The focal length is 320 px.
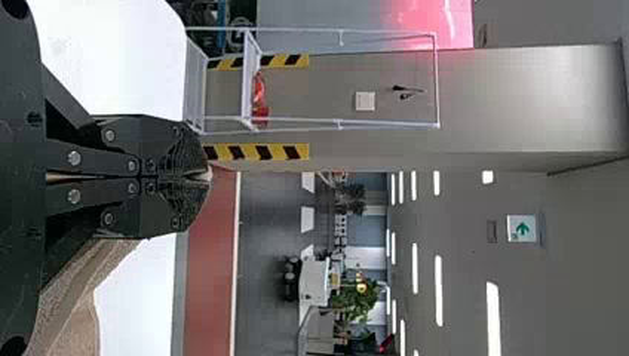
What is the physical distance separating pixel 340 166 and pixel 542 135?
4.368 ft

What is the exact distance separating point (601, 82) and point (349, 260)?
13.46 m

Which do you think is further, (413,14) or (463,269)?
(463,269)

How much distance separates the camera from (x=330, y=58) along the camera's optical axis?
2139 mm

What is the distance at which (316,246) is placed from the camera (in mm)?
8725

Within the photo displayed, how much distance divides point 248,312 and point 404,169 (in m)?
2.20

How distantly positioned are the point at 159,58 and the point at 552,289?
319.8cm

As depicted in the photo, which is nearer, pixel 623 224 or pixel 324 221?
pixel 623 224

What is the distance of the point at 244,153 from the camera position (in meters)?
2.15

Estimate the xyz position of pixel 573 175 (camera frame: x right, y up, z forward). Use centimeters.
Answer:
(189.6, 0.7, 233.0)

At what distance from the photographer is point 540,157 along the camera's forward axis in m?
2.04

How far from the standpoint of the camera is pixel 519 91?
1.95 meters

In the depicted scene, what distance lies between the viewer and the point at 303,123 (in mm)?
2065

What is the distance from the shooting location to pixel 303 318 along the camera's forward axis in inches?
263.44

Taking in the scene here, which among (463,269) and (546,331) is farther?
(463,269)

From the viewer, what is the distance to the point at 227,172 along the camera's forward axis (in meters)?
2.85

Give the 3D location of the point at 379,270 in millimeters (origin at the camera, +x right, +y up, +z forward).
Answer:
(2872, -4202, 14330)

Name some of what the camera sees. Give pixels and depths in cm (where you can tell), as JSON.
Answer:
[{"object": "red floor strip", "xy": [209, 260], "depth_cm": 249.1}, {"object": "white rack", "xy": [251, 82], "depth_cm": 192.3}, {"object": "brown towel", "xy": [70, 315]}, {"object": "green sign", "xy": [521, 227], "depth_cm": 271.3}]
